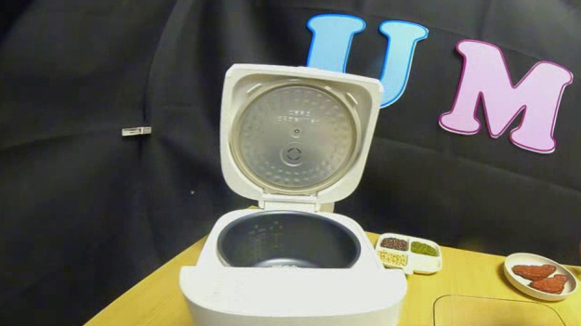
Q1. Depth reading at the surface at (486,92), in inches?
A1. 24.8 in.

Q2. Distance from the surface at (280,26) to the surface at (244,252), in inches?
A2. 28.0 in.

Q3. What's the depth of the surface at (280,26) in this frame, in inches?
A3. 31.9 in.

Q4. What distance separates the surface at (327,1) from the camera, in inches?
A4. 29.5 in.

Q5. Looking at this photo, what's the depth of the surface at (277,211), in inches?
A5. 19.1 in.

Q6. What distance is the surface at (295,190) from the camera at, in inches?
A6. 19.5 in.

Q7. So how far is the surface at (295,190) from the surface at (327,1), in inches?
A7. 25.3 in.

